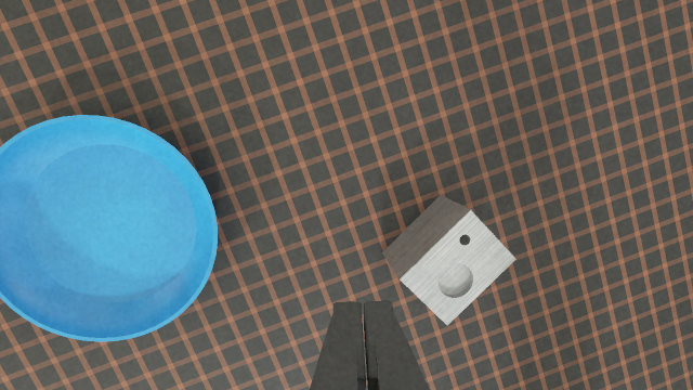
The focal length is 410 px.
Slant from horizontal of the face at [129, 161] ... 0 degrees
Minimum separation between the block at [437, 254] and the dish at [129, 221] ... 11.8 centimetres
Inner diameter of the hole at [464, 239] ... 0.7 centimetres
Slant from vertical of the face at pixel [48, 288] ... 49 degrees
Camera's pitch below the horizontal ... 78 degrees
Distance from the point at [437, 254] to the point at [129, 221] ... 20.9 centimetres
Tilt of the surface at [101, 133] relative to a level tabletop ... 44 degrees
